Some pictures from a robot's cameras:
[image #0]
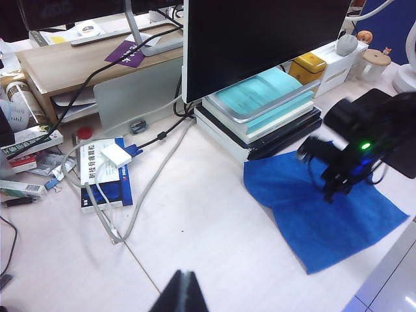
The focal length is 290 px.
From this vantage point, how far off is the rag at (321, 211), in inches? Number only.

25.6

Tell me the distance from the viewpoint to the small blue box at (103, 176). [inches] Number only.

25.0

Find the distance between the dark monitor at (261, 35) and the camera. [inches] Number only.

23.6

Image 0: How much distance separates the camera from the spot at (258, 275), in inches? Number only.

21.3

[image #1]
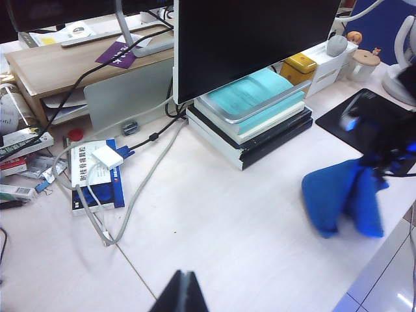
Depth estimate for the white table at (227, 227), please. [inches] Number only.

23.9

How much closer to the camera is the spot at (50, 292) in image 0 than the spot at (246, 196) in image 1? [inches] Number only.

6.9

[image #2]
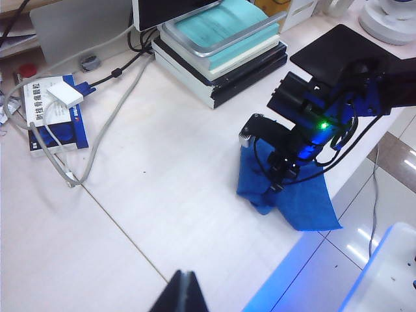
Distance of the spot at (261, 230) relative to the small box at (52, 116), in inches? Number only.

17.9

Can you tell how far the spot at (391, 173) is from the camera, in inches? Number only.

65.4

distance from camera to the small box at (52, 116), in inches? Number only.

22.8

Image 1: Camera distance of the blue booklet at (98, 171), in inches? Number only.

25.3

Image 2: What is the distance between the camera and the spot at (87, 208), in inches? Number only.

20.1

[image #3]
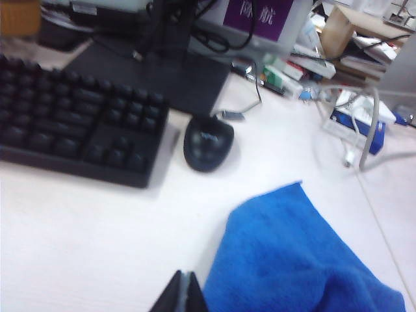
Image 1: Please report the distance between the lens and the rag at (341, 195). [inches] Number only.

23.7

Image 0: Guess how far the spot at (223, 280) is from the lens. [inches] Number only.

20.8

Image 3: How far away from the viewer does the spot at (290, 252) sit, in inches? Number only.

9.9

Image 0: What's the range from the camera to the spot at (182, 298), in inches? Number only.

3.6

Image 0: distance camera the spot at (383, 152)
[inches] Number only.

19.0

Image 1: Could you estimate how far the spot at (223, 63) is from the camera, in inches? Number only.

23.3

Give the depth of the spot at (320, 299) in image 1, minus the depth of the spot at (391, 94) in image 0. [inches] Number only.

-19.2

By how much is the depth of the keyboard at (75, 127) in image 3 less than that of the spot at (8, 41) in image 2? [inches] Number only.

11.5

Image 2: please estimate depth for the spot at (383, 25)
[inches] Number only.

36.8

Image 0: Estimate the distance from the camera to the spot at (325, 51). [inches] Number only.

35.9

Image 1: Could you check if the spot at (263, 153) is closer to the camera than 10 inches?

no

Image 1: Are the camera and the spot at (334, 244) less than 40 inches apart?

yes

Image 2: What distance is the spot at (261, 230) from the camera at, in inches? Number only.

21.2

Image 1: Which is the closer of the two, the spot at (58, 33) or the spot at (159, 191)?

spot at (159, 191)

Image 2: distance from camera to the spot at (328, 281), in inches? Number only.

50.6

